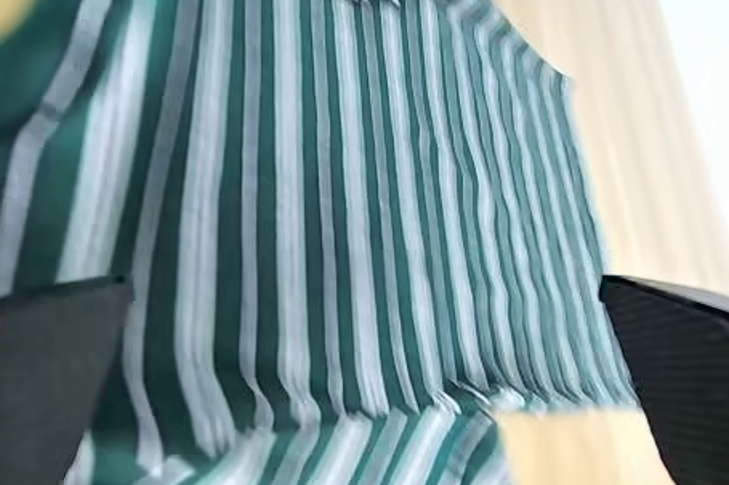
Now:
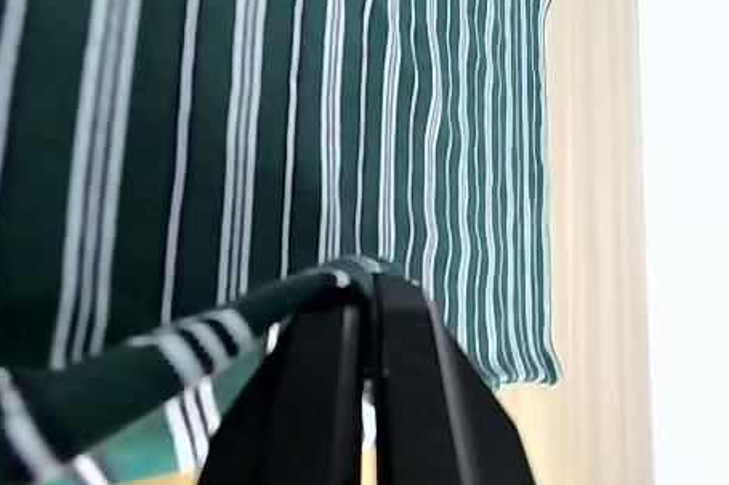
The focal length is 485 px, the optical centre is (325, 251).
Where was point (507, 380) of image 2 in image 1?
[589, 405]
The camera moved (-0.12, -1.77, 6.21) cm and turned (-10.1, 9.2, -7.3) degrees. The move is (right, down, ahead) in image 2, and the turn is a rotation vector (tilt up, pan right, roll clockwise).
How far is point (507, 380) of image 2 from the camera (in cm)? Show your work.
Same point in image 1: (589, 405)
Lens distortion: small
With the camera's turn undone = (589, 405) rotated by (10.1, -9.2, 7.3) degrees = (473, 332)
Disparity in y = 332 - 380 = -48 px
Pixels from centre = 332 - 251 = 81 px
Depth = (focal length × move down - pixels from centre × move ahead) / disparity = (485 × (-1.77) - 81 × 6.21) / (-48) = (-858.45 - 503.01) / (-48) = -1361.46 / (-48) = 28.4 cm
